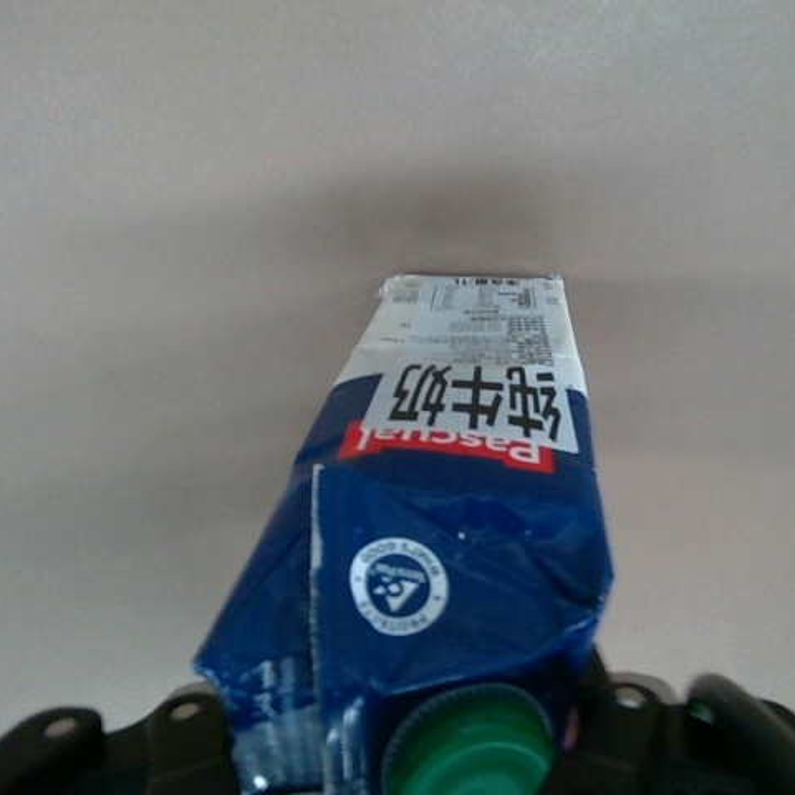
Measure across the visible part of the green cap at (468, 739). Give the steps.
Real span ≈ 2.7 cm
Opposite edges: (393, 739), (550, 739)
Span in the image = 550 − 393 = 157 px
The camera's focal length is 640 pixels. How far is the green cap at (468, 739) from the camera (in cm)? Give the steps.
Distance from the camera = focal length × real span ÷ span in the image = 640 × 2.7 ÷ 157 = 11.0 cm
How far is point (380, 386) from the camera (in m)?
0.167
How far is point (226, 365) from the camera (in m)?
0.300
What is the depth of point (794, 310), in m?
0.274
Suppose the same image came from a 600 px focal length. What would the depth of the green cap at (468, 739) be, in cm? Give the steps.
Distance from the camera = focal length × real span ÷ span in the image = 600 × 2.7 ÷ 157 = 10.3 cm
